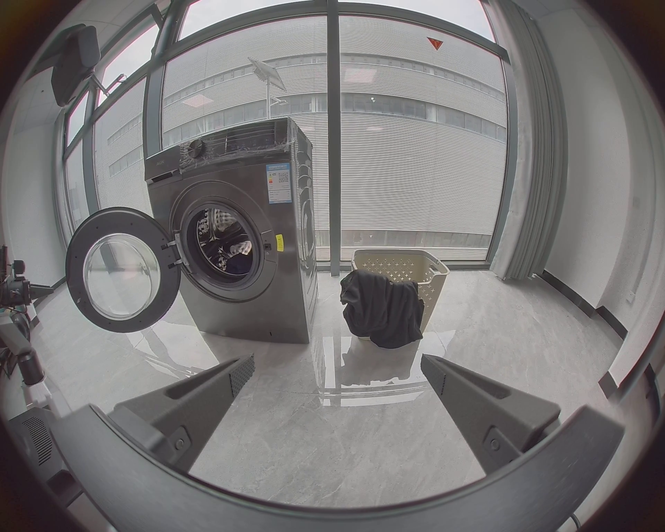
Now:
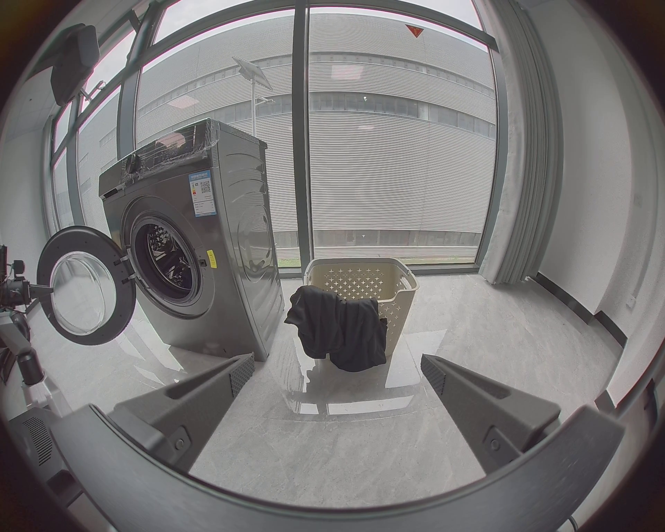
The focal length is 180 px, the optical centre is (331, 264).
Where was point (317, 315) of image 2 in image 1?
[370, 294]
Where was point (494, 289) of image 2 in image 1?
[504, 283]
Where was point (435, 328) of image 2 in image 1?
[455, 314]
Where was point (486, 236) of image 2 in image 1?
[496, 234]
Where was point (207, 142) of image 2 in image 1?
[290, 138]
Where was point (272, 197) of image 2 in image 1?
hidden
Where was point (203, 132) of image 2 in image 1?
[284, 128]
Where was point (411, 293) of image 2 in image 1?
[444, 277]
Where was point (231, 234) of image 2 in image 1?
[298, 222]
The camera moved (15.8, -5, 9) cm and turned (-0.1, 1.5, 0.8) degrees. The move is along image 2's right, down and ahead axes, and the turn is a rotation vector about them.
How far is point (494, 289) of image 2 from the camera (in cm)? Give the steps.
Match in image 1: (504, 283)
Lens distortion: too large to triangulate
Estimated depth ≈ 109.6 cm
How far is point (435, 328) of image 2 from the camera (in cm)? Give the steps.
Match in image 1: (455, 314)
Lens distortion: too large to triangulate
Estimated depth ≈ 82.6 cm
